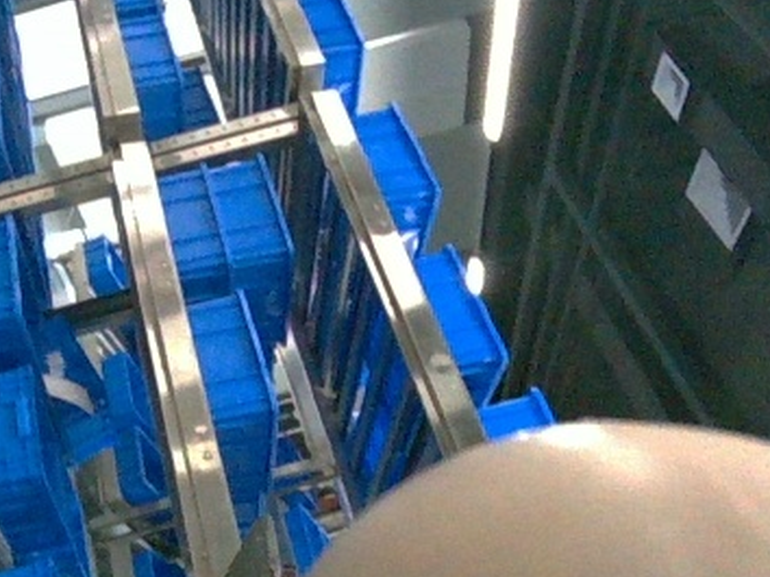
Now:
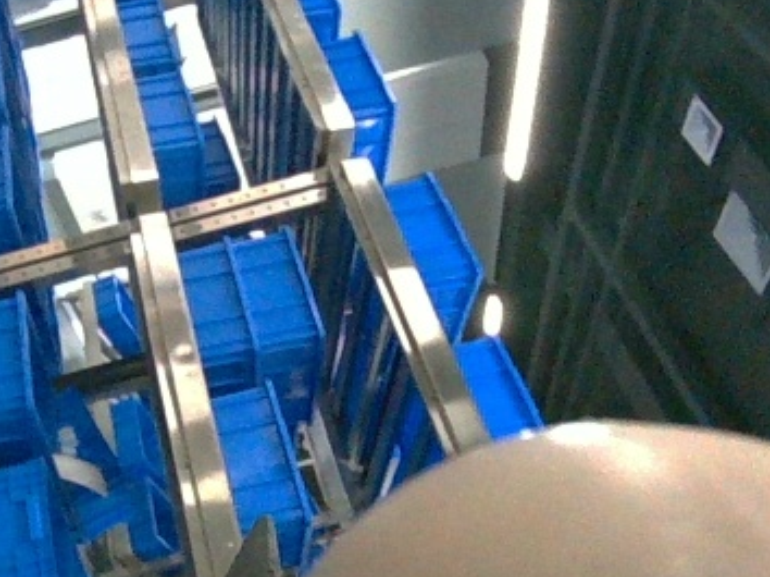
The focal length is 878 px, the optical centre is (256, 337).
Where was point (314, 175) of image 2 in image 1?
[287, 109]
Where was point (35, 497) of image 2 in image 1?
[24, 399]
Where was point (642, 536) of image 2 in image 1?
on the gripper
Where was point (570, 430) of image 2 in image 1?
on the gripper
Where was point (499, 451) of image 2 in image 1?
on the gripper
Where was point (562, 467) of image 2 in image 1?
on the gripper
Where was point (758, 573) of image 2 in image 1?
on the gripper
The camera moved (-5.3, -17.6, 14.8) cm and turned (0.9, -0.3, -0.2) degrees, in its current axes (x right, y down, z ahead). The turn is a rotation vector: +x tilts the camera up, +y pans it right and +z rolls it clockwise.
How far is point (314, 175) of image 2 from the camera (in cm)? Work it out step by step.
Same point in image 1: (287, 109)
Lens distortion: small
With the camera's turn undone = (287, 109) rotated by (-0.9, 0.3, 0.2) degrees = (292, 124)
Shift in y = 124 - 175 = -51 px
Pixels from centre = 124 - 337 = -213 px
Depth = (focal length * move down - pixels from centre * move ahead) / shift = (878 * (-17.6) - (-213) * 14.8) / (-51) = (-15452.8 - (-3152.4)) / (-51) = -12300.4 / (-51) = 241.2 cm
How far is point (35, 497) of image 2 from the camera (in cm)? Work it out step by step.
Same point in image 1: (24, 399)
Lens distortion: small
With the camera's turn undone = (24, 399) rotated by (-0.9, 0.3, 0.2) degrees = (28, 412)
Shift in y = 412 - 497 = -85 px
Pixels from centre = 412 - 337 = 75 px
Depth = (focal length * move down - pixels from centre * move ahead) / shift = (878 * (-17.6) - 75 * 14.8) / (-85) = (-15452.8 - 1110) / (-85) = -16562.8 / (-85) = 194.9 cm
